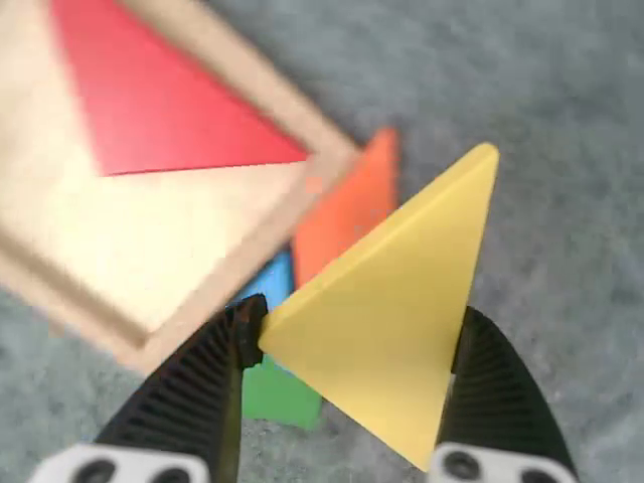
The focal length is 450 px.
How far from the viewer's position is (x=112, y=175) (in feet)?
0.505

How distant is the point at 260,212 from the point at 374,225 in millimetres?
41

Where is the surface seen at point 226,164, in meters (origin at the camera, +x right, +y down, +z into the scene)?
(-0.035, -0.026, 0.152)

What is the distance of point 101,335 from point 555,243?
176 mm

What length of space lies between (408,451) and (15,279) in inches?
5.94

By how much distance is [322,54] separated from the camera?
0.147m

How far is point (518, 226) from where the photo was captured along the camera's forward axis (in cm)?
16.8

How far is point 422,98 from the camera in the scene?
0.497 feet

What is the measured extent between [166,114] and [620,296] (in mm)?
180

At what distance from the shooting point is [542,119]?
0.507ft

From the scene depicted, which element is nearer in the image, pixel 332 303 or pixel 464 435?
pixel 464 435

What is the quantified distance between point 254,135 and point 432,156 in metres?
0.062

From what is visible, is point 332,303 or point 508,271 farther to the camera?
point 508,271

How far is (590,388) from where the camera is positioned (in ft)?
0.636

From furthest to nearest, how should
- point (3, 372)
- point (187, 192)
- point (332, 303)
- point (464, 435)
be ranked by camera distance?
1. point (3, 372)
2. point (187, 192)
3. point (332, 303)
4. point (464, 435)

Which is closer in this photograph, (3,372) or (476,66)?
(476,66)

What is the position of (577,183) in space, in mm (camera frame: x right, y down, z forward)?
(87, -21, 162)

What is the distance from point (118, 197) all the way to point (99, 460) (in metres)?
0.111

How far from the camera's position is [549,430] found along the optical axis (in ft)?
0.271

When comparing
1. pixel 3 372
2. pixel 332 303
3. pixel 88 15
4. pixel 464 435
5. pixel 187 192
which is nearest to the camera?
pixel 464 435

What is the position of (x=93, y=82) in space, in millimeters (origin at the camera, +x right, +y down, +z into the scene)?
(-75, -50, 143)

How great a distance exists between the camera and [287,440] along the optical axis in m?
0.202

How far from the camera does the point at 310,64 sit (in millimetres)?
148
